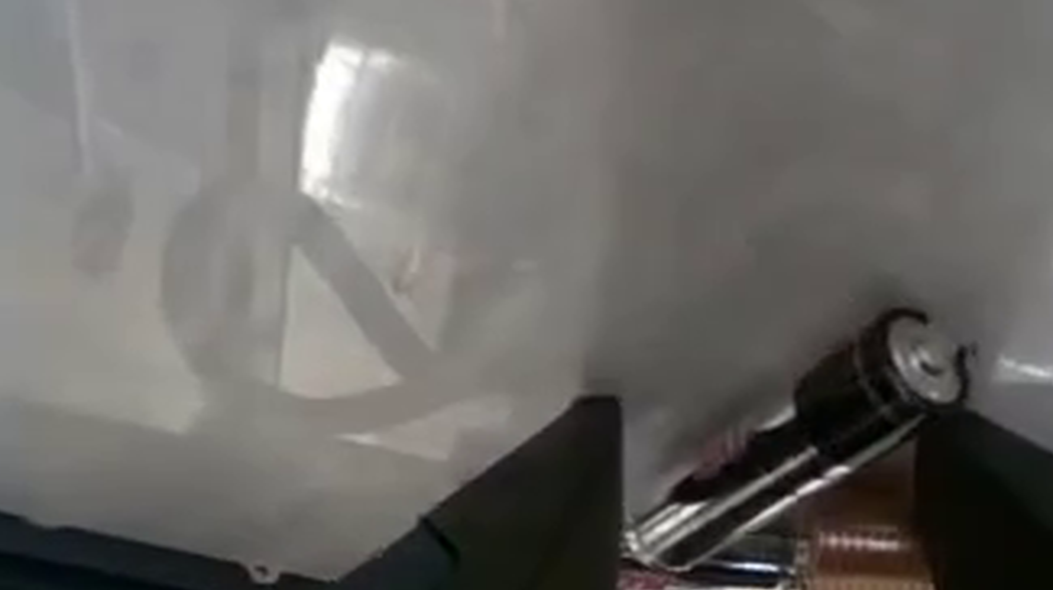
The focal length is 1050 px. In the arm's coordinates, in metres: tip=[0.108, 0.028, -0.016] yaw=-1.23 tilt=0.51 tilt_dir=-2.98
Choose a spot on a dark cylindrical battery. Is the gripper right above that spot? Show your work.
Dark cylindrical battery: pixel (853, 397)
Going straight down, the gripper lands at: (747, 453)
Offset right in the picture ≈ 0.009 m
Offset up in the picture ≈ 0.015 m
Picture right, in the arm's axes = (cos(yaw), sin(yaw)) = (cos(-1.23), sin(-1.23)) = (0.334, -0.942)
Picture up, in the arm's axes = (-sin(yaw), cos(yaw)) = (0.942, 0.334)
Move = offset right × picture right + offset up × picture up = 0.009 × (0.334, -0.942) + 0.015 × (0.942, 0.334) = (0.017, -0.003) m
Goal = tip + move = (0.108, 0.028) + (0.017, -0.003) = (0.125, 0.025) m
Length of the move = √(0.017² + (-0.003)²) = 0.017 m
Lined up (within 0.02 m)? 0.017 < 0.02, so yes
